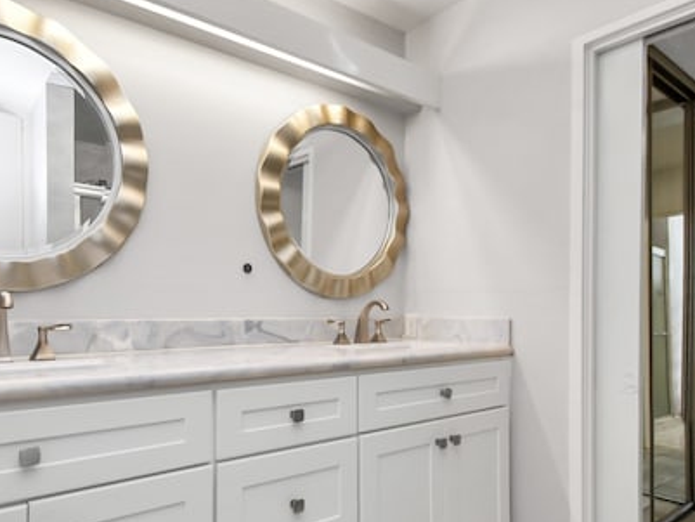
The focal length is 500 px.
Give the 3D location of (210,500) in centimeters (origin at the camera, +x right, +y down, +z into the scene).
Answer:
(-33, 57, 113)

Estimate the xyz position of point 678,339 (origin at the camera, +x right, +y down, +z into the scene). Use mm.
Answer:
(1706, 418, 2728)

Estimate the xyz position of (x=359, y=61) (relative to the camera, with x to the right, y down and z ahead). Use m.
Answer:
(0.04, -0.79, 2.07)

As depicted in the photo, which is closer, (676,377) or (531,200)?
(531,200)

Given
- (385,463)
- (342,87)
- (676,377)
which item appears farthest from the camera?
(676,377)

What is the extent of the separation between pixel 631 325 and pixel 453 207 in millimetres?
843

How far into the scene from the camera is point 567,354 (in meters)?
1.84

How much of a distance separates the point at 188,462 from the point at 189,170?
1062mm

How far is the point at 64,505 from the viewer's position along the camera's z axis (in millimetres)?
924

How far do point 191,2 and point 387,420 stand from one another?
4.75 feet

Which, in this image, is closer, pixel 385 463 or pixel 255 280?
pixel 385 463

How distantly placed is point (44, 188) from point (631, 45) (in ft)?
6.45

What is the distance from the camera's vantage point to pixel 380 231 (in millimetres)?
2384

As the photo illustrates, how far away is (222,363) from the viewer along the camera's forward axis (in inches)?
50.2

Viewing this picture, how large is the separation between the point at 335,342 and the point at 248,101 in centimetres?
102

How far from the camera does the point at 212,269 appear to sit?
5.91 feet

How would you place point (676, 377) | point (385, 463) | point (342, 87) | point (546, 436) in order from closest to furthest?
point (385, 463), point (546, 436), point (342, 87), point (676, 377)

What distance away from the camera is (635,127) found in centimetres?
179

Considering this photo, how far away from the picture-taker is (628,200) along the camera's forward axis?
1781 millimetres

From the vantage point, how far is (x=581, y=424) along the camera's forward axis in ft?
5.78

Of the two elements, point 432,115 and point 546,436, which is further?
point 432,115

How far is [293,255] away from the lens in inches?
80.0

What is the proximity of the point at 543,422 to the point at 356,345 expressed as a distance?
0.75 m
